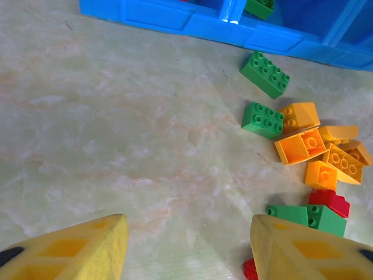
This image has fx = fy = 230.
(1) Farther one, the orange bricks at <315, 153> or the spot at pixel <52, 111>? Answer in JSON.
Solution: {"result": "orange bricks at <315, 153>"}
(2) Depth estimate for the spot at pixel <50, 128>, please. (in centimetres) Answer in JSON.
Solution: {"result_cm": 21.7}
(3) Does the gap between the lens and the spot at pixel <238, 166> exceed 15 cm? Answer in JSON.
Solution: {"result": true}
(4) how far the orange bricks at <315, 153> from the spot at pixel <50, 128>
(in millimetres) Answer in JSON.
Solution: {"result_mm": 291}
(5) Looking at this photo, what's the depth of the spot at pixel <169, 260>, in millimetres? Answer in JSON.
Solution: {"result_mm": 224}
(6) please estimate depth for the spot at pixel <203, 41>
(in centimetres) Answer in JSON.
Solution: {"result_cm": 30.6}
